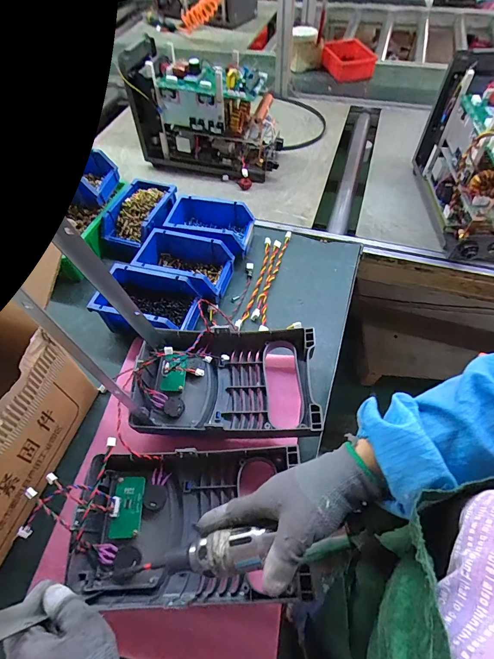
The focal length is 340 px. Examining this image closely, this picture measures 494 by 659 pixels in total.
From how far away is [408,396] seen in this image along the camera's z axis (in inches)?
12.97

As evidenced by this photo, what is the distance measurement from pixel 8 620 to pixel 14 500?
0.165m

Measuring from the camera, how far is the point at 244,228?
0.710 metres

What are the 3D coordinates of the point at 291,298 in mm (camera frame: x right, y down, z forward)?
(83, -58, 642)

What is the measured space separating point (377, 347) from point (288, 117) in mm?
819

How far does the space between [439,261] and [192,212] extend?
1.687 ft

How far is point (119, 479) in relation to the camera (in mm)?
432

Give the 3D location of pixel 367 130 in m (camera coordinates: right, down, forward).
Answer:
(0.368, -0.610, 1.058)

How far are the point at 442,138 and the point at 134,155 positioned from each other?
2.422 ft

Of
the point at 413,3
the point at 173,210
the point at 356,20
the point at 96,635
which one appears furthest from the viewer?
the point at 356,20

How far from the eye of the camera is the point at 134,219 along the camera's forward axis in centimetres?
68.1

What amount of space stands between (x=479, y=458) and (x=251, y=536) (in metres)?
0.209

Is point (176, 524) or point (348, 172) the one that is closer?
point (176, 524)

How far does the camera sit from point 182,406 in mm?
492

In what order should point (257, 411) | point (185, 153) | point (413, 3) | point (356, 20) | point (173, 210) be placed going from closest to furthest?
point (257, 411) → point (173, 210) → point (185, 153) → point (413, 3) → point (356, 20)

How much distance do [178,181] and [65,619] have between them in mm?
820

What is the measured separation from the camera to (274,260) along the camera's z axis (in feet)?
2.239

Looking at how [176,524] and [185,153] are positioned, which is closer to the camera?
[176,524]

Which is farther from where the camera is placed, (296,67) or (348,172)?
(296,67)

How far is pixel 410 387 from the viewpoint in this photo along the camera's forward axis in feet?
4.073

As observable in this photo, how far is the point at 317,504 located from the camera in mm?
287

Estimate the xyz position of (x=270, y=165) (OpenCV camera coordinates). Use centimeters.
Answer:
(5.6, -38.7, 81.3)

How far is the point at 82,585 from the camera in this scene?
0.368 m
